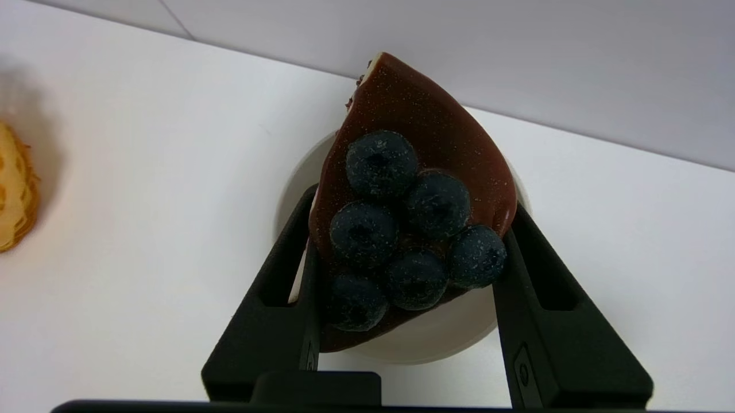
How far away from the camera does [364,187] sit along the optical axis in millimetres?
102

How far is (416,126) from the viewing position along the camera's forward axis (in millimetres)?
108

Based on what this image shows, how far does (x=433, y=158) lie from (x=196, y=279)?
0.659 feet

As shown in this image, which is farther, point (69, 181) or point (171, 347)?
point (69, 181)

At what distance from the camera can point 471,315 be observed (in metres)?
0.210

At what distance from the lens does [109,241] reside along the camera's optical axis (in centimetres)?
26.2

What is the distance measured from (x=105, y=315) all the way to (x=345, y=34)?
0.244 metres

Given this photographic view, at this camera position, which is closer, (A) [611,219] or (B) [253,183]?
(A) [611,219]

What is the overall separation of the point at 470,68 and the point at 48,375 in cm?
32.9

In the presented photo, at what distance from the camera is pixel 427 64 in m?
0.245

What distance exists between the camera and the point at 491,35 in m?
0.202

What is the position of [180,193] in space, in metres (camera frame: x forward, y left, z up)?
(0.270, 0.138, 0.013)

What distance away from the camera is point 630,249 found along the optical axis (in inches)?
8.63

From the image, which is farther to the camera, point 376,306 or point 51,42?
point 51,42

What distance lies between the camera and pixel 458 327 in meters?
0.209

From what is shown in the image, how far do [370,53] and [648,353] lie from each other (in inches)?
9.65

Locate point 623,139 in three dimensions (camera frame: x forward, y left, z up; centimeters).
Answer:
(24.2, -16.5, 4.7)

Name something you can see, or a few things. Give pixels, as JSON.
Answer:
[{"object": "cake slice", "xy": [401, 189]}]
